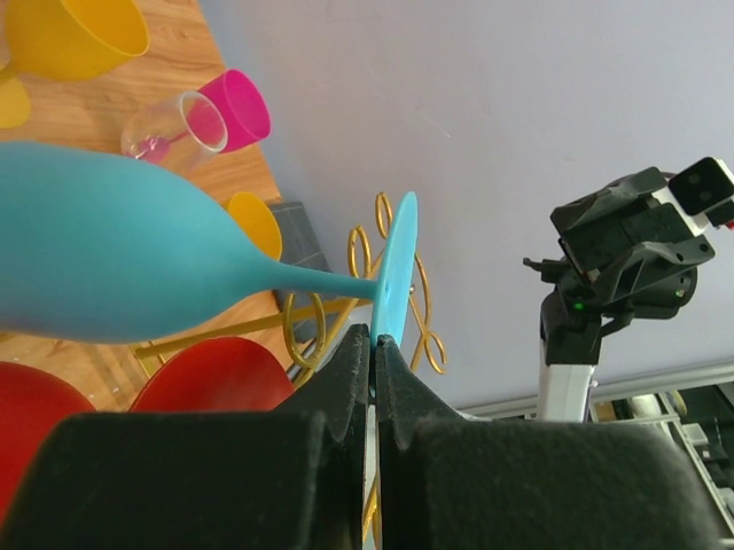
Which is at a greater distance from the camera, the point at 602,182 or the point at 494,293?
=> point at 494,293
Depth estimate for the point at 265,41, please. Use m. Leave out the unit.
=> 0.823
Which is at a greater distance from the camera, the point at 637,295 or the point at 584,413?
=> point at 584,413
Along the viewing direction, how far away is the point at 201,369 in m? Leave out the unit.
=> 0.109
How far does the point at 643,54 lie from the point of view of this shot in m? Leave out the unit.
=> 0.669
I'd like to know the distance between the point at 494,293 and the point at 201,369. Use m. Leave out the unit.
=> 0.798
